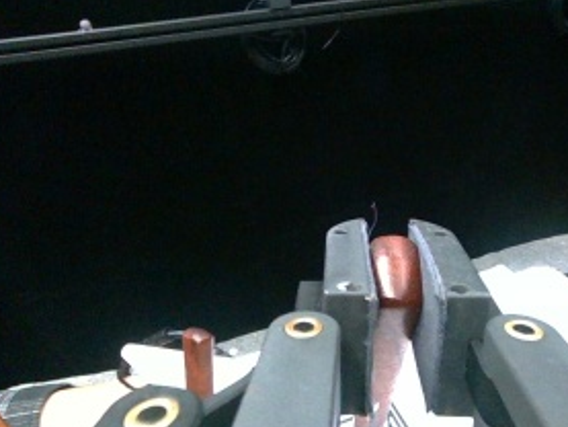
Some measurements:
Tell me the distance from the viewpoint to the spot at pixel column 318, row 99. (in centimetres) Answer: The spot at pixel column 318, row 99 sits about 99.9 centimetres away.
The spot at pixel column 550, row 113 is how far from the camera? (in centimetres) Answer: Depth: 117.7 centimetres.
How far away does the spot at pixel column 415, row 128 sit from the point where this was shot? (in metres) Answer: Approximately 1.089 metres.
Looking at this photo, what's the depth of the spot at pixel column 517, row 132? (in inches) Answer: Somewhere near 46.2 inches.
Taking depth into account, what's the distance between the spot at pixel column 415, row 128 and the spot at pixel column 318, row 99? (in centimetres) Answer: About 26.8 centimetres apart.
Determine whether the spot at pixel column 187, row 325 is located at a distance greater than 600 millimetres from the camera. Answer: yes
